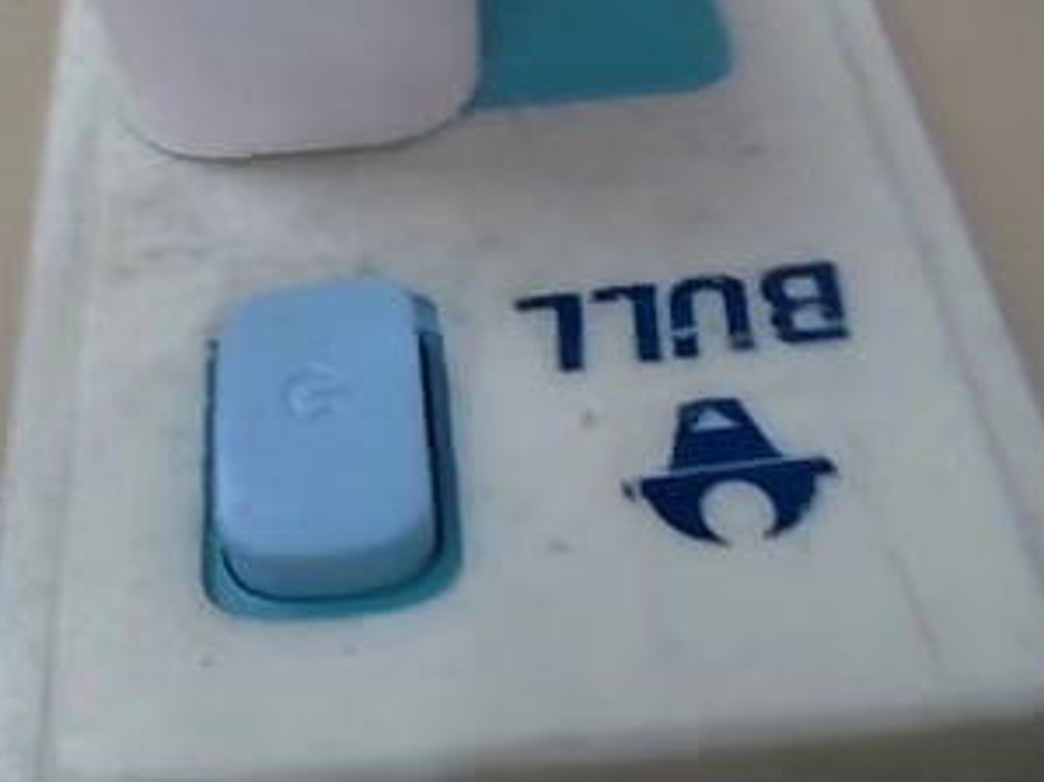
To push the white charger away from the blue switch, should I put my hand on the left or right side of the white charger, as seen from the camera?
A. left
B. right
A.
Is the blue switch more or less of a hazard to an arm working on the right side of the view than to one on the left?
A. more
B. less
B.
